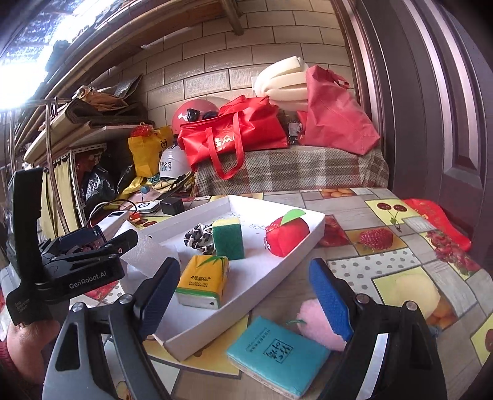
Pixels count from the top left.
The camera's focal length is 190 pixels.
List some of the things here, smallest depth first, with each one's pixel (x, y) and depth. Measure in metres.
teal tissue packet: [285, 361], 0.108 m
pink plush ball: [317, 328], 0.125 m
white shallow box: [183, 330], 0.167 m
yellow tissue packet: [201, 284], 0.200 m
red apple plush: [282, 235], 0.253 m
green and yellow sponge: [227, 233], 0.268 m
black and white scrunchie: [200, 238], 0.311 m
red tote bag: [334, 119], 0.539 m
red tote bag: [242, 124], 0.609 m
red helmet: [201, 107], 0.762 m
yellow bag: [146, 151], 0.806 m
white cap: [173, 163], 0.819 m

